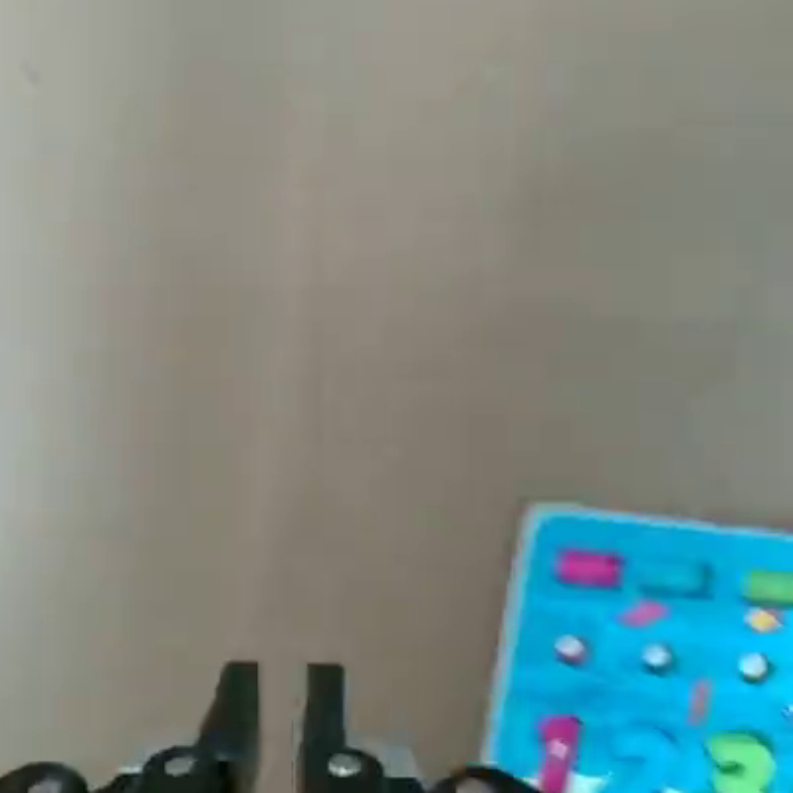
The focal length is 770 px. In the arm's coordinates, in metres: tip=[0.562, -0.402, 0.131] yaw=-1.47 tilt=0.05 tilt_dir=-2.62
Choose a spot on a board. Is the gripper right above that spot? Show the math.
Board: at (730, 696)
Going straight down, the gripper lands at: (302, 529)
Gap right in the picture ≈ 0.162 m
Gap up in the picture ≈ -0.066 m
Picture right, in the arm's axes = (cos(yaw), sin(yaw)) = (cos(-1.47), sin(-1.47)) = (0.101, -0.995)
Picture up, in the arm's axes = (-sin(yaw), cos(yaw)) = (0.995, 0.101)
Move = gap right · picture right + gap up · picture up = 0.162 · (0.101, -0.995) + (-0.066) · (0.995, 0.101) = (-0.049, -0.168) m
Target = tip + move = (0.562, -0.402) + (-0.049, -0.168) = (0.513, -0.570) m
Distance to move = √((-0.049)² + (-0.168)²) = 0.175 m
Lined up (within 0.02 m)? 0.175 ≥ 0.02, so no
